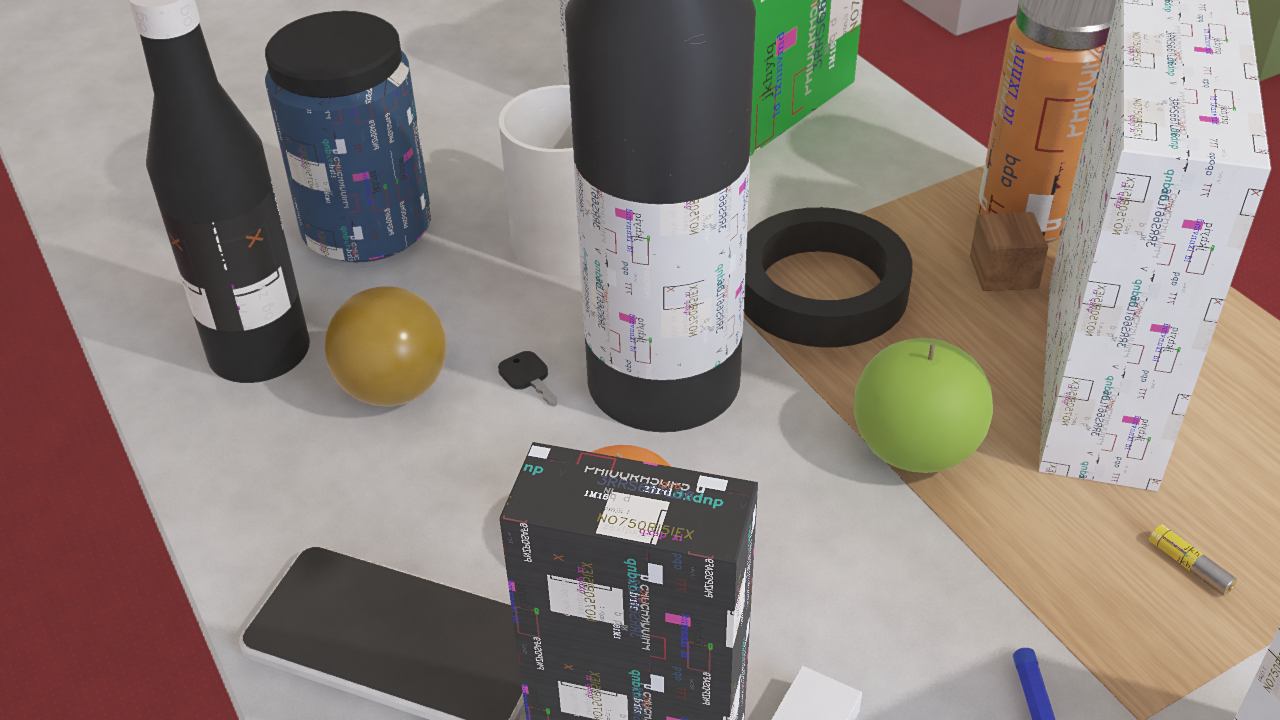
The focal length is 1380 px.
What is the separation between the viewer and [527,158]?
0.810 meters

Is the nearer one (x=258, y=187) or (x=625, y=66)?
(x=625, y=66)

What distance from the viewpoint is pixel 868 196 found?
36.19 inches

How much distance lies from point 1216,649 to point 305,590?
0.436 meters

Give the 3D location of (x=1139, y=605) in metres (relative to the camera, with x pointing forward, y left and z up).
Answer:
(0.669, -0.242, -0.119)

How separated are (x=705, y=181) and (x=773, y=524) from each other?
183mm

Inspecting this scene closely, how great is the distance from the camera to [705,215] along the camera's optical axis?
66.8 cm

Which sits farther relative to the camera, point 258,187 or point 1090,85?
point 1090,85

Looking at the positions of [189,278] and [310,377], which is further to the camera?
[310,377]

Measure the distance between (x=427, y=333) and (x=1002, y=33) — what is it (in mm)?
2143

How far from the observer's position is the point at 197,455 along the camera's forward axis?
756 mm

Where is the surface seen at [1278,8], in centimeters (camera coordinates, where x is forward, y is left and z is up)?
(239.7, -110.7, 60.9)

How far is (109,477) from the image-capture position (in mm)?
1834

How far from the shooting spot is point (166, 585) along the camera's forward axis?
1.699 m

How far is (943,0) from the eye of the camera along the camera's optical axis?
2.623 m

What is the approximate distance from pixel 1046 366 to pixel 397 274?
0.396 metres

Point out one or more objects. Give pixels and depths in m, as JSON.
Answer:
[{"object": "jar", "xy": [1044, 108], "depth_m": 0.806}, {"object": "box", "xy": [1150, 235], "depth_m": 0.620}]

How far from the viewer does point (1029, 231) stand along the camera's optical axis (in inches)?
32.69
